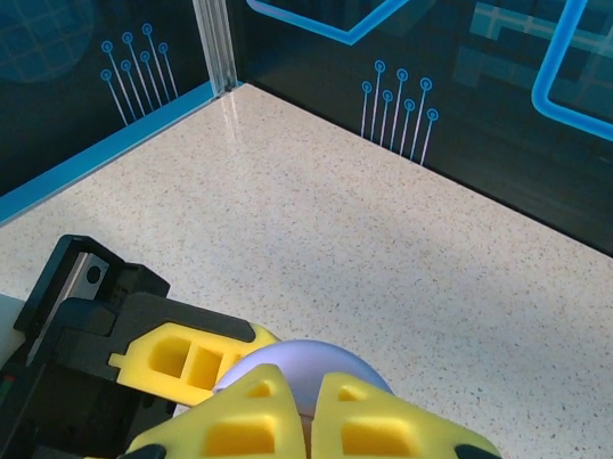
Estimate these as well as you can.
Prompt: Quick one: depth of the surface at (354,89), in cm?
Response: 67.7 cm

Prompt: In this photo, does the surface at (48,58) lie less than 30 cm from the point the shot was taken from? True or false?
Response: false

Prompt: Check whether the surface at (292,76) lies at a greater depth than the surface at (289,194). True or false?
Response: true

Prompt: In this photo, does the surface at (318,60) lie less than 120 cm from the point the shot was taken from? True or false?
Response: true

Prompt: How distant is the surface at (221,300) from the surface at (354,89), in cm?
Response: 37.6 cm

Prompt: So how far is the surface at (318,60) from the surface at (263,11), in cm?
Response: 12.5 cm

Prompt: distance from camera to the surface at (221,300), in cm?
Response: 52.2 cm

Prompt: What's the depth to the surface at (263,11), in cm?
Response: 71.2 cm

